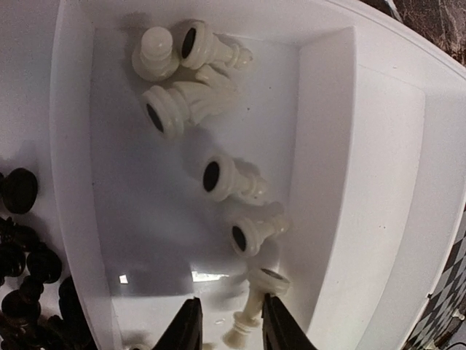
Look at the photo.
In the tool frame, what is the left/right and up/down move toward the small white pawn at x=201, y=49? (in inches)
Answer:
left: 0.4 in / up: 3.7 in
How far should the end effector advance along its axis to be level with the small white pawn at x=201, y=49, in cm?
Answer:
approximately 1.5 cm
